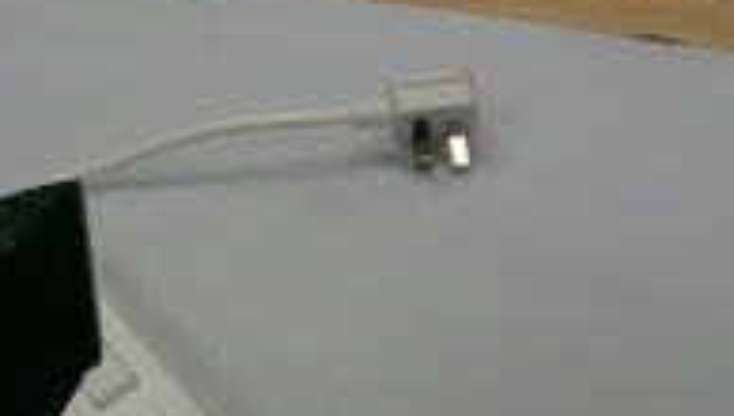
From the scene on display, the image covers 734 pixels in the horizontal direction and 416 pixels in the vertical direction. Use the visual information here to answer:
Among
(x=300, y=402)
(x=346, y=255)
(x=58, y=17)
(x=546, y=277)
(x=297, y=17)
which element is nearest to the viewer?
(x=300, y=402)

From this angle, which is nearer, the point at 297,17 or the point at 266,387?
the point at 266,387

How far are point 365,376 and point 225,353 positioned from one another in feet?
0.17

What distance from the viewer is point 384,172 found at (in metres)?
0.34

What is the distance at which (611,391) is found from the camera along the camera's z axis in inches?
9.94

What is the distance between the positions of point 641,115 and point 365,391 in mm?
172

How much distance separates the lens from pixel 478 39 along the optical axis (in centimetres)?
41.0

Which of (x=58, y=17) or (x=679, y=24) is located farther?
(x=58, y=17)

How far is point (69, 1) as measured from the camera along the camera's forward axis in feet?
1.71

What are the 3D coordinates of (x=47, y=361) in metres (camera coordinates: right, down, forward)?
(-0.032, 0.015, 0.085)

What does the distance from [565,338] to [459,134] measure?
0.337 feet

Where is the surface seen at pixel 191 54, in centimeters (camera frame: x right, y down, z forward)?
(-9.5, -8.3, 44.4)

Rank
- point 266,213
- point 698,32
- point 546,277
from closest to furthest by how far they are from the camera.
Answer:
1. point 546,277
2. point 266,213
3. point 698,32

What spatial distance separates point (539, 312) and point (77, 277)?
0.691 feet

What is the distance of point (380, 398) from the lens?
0.26 meters

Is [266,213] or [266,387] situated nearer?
[266,387]

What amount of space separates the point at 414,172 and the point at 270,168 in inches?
2.54

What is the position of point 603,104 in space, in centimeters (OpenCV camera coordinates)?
(10.4, -4.6, 35.6)

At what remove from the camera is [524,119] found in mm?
358

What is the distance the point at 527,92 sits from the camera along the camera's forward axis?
14.60 inches

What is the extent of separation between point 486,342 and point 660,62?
0.18m

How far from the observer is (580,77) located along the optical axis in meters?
0.37

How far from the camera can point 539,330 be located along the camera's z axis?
0.27 meters
